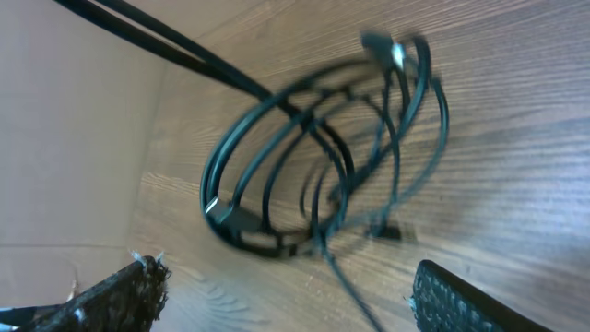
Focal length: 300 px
Q1. Say the depth of pixel 194,38. Give it in cm. A rough figure will do. Answer in a sentence.
A1. It's roughly 80 centimeters from the lens.

Q2. What's the range from the camera to pixel 230,55 (cm)? A rough figure will do. Tell me briefly.
A2. Roughly 65 centimeters from the viewpoint.

Q3. Which of these is closer to the viewer: pixel 300,291 or pixel 174,266? Answer in a sentence.
A3. Pixel 300,291 is nearer the lens.

Q4. How far back from the lens is pixel 381,206 (cm)? A rough figure will do. Tell me briefly.
A4. About 33 centimeters from the camera.

